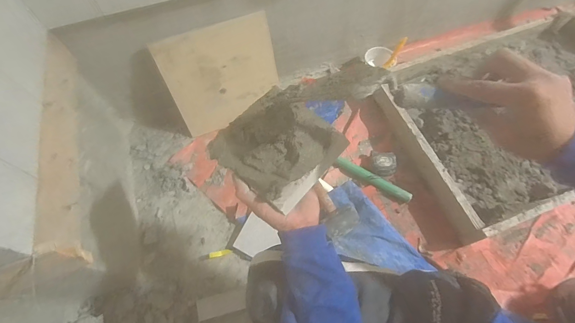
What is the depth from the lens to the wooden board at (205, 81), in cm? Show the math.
Edge pixels: (168, 91), (274, 56)
Physical size parallel to the image plane ≈ 30.9 cm
Apparent size = sqrt((274 - 168)^2 + (91 - 56)^2) = 112 px
Focal length ≈ 300 px
Depth = focal length * physical size / apparent size = 300 * 30.9 / 112 = 82.8 cm
